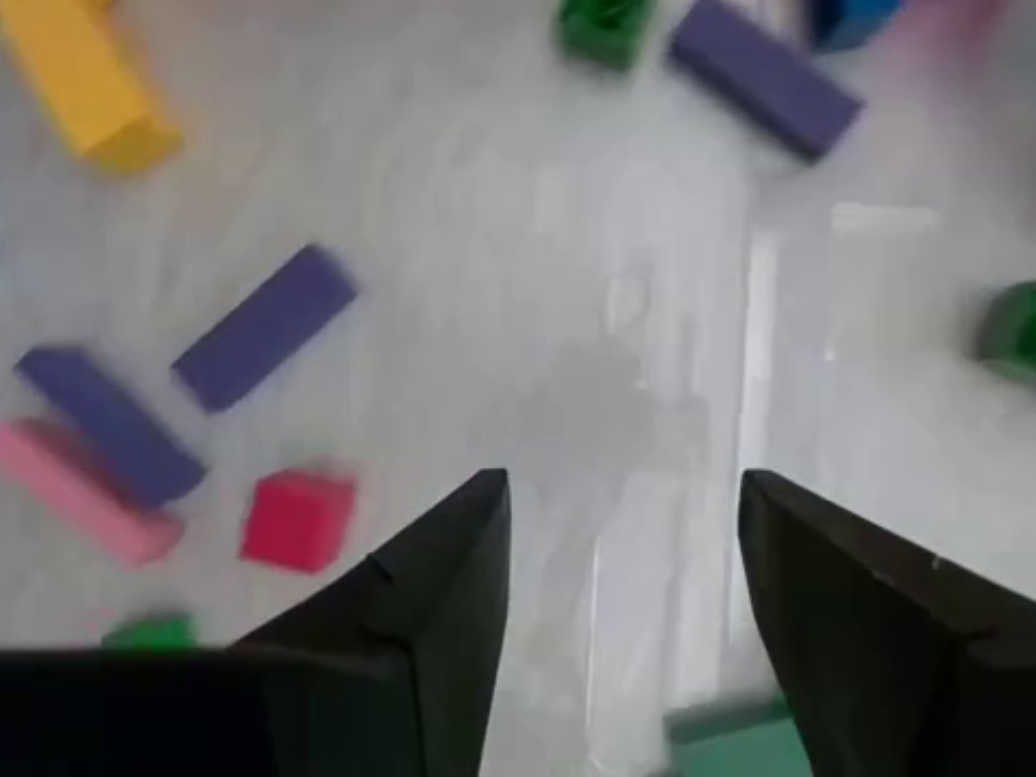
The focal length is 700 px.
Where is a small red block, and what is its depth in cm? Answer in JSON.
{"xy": [303, 503], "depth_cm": 25.7}
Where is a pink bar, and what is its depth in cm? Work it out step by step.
Location: (35, 452)
Edges: (2, 426), (165, 554)
Apparent size = √((165 − 2)² + (554 − 426)²) = 207 px
Physical size ≈ 7.8 cm
Distance = focal length × physical size / apparent size = 700 × 7.8 / 207 = 26.4 cm
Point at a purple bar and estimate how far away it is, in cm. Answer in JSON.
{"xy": [726, 50], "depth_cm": 26.4}
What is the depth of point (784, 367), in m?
0.28
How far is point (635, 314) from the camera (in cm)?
28.1
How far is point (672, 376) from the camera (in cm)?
28.1
